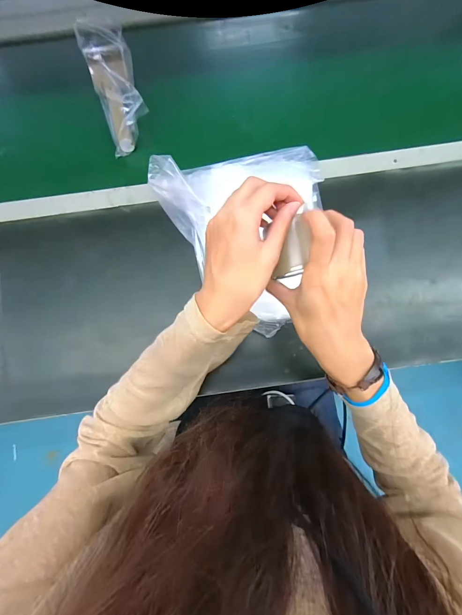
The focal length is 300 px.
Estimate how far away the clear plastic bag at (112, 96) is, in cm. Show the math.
Opposite edges: (83, 19), (129, 154)
Actual size ~ 21.9 cm
Size in pixels = sqrt((129 - 83)**2 + (154 - 19)**2) = 143 px
Distance from the camera = focal length * actual size / size in pixels = 300 * 21.9 / 143 = 45.9 cm
